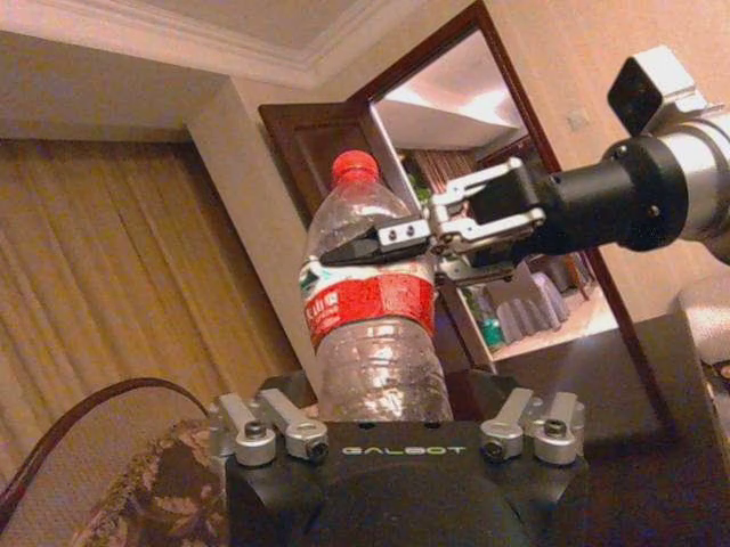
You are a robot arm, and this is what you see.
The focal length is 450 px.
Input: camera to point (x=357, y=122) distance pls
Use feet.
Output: 8.4 ft.
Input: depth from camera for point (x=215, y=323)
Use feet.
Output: 8.5 ft.
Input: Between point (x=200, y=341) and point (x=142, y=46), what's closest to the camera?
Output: Point (x=142, y=46).
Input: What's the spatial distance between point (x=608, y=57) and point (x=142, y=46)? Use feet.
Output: 6.7 ft.
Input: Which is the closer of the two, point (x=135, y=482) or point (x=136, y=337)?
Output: Point (x=135, y=482).
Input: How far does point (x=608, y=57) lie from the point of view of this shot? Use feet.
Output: 6.6 ft.
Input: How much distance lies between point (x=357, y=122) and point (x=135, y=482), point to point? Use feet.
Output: 6.8 ft.
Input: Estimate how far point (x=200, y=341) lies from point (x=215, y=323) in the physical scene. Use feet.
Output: 0.5 ft.
